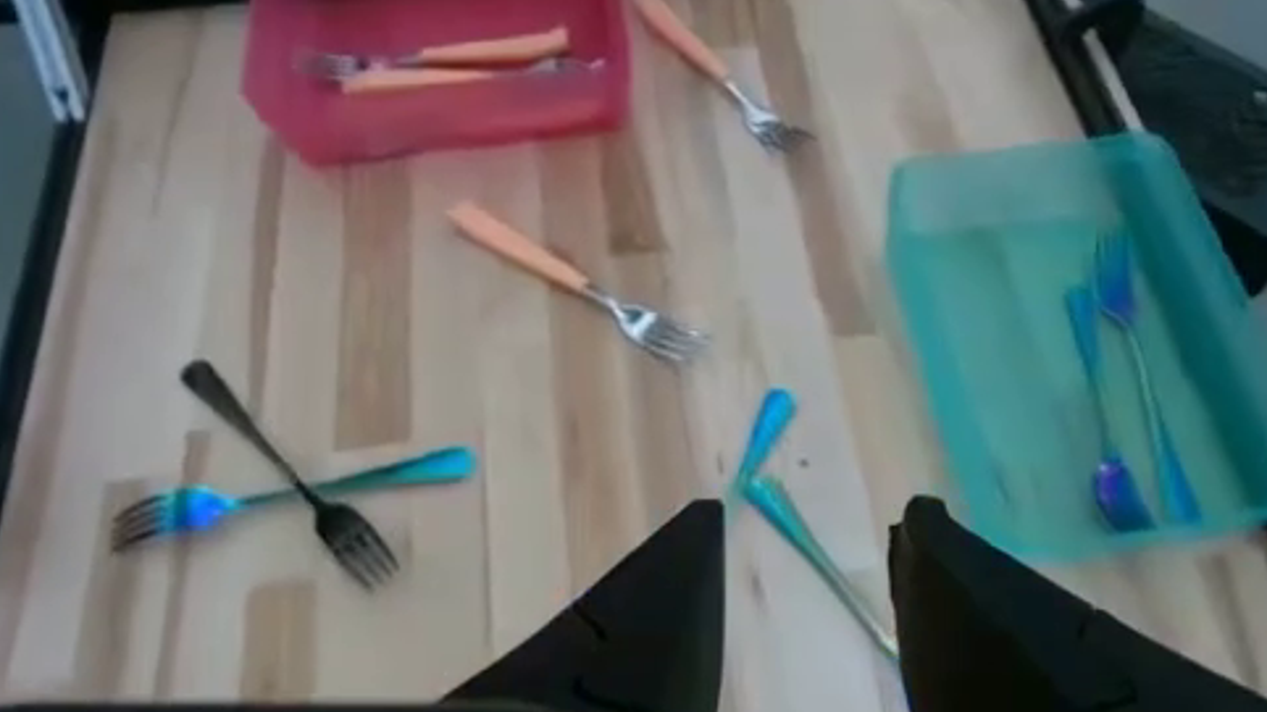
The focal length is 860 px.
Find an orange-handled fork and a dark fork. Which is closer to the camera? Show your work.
Orange-handled fork: pixel (674, 340), depth ≈ 54.2 cm
Dark fork: pixel (358, 547), depth ≈ 47.6 cm
Depths: 47.6 < 54.2
Closer: dark fork
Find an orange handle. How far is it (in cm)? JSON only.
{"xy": [482, 227], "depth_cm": 56.8}
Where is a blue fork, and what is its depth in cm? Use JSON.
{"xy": [195, 508], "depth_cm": 47.3}
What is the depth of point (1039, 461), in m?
0.512
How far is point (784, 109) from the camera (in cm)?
63.6
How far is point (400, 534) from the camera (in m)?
0.484
